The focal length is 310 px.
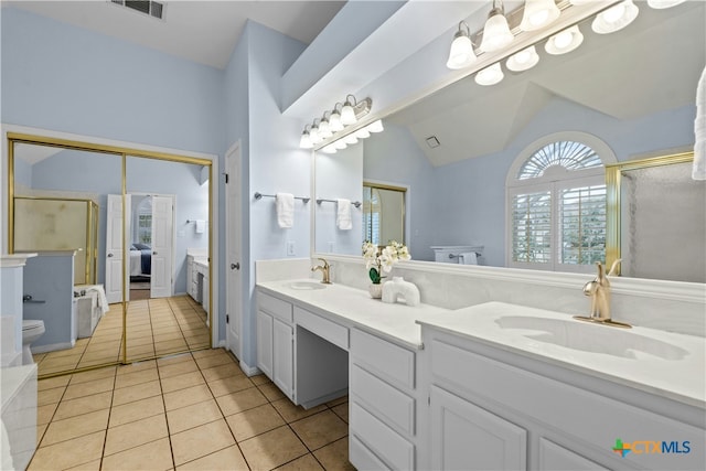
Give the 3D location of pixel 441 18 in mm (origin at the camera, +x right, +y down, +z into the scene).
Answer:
(444, -1088, 1529)

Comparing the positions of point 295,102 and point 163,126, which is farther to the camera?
point 163,126

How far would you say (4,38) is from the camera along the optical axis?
2348 millimetres

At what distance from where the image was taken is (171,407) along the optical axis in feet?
6.87

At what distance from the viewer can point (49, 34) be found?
2.50 m

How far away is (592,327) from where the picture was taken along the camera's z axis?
1053 millimetres

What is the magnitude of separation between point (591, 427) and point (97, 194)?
3.66 m

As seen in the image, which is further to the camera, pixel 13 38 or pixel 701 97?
pixel 13 38

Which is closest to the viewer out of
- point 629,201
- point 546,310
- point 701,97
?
point 701,97

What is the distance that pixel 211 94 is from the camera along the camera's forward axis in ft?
10.6

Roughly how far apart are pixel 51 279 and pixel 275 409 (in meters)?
2.32

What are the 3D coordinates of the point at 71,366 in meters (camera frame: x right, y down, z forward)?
(-2.46, 1.14, 2.66)

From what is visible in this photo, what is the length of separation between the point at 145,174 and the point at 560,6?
3.38m

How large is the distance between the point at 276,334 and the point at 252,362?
23.4 inches

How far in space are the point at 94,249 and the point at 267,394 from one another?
2.11m

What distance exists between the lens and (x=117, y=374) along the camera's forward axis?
2627 millimetres

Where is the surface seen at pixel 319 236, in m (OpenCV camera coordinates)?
(-0.31, 0.01, 2.83)

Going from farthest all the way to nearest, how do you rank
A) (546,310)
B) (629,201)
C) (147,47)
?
(147,47)
(546,310)
(629,201)

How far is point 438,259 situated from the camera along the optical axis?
171 cm

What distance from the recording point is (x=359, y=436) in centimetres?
144

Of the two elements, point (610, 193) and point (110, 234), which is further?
point (110, 234)

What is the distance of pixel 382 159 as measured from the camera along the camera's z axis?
212cm

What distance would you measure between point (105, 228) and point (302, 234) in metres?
1.84
